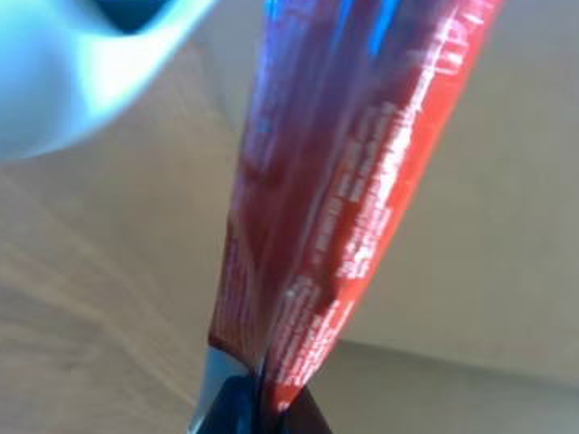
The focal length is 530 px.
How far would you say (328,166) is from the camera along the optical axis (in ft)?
0.23

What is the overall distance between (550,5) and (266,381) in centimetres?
21.6

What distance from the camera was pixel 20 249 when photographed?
0.507 ft

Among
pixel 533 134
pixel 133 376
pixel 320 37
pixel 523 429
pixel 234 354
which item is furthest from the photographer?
pixel 523 429

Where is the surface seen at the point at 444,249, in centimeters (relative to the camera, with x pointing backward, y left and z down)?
(-44.6, -13.0, 2.7)

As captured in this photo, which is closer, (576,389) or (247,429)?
(247,429)

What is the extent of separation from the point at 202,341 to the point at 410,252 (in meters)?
0.22

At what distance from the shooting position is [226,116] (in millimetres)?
307

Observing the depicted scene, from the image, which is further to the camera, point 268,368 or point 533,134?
point 533,134

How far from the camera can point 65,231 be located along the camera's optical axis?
0.571ft

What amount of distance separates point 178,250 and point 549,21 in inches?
7.94

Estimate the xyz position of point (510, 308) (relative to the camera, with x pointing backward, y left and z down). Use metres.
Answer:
(-0.528, -0.220, 0.092)

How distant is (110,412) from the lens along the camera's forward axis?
0.22 metres

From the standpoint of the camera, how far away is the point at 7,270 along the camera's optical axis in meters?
0.15

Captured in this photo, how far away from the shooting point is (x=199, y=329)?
30.6 cm

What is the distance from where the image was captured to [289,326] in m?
0.08

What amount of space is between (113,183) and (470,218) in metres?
0.28

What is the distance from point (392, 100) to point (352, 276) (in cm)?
2.5

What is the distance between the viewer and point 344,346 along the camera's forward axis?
742 millimetres

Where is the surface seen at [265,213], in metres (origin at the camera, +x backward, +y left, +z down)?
(-0.076, 0.004, 0.000)

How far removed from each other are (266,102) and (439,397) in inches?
28.21

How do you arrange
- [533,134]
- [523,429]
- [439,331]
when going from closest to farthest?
1. [533,134]
2. [439,331]
3. [523,429]

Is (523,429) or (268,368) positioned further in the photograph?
(523,429)
